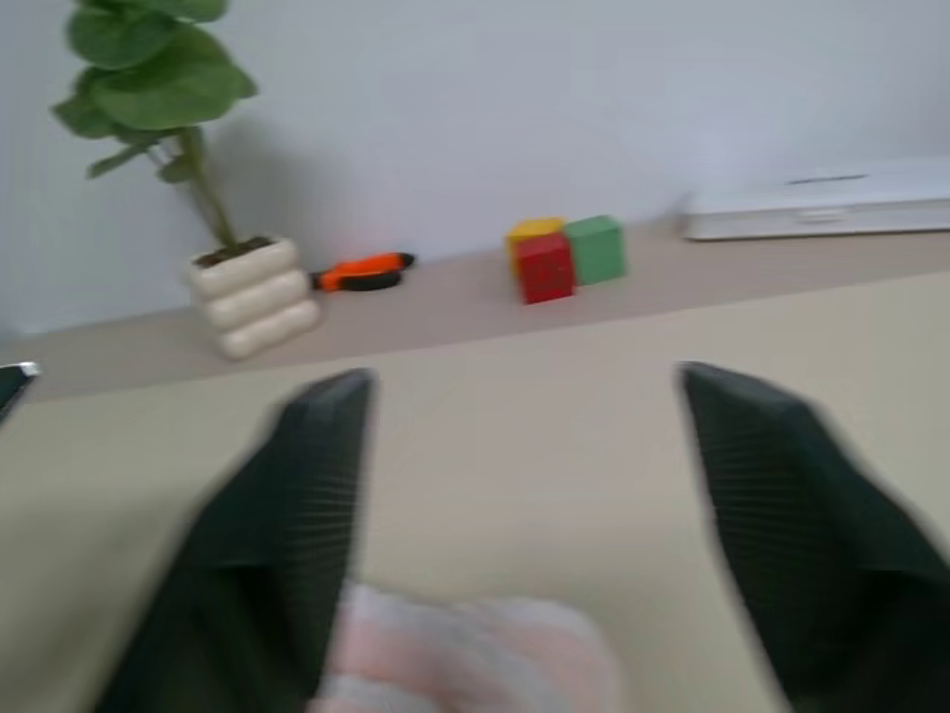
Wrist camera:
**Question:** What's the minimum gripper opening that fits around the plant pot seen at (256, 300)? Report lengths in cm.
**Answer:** About 8.7 centimetres.

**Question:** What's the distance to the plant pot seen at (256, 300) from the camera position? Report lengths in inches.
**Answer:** Roughly 18.5 inches.

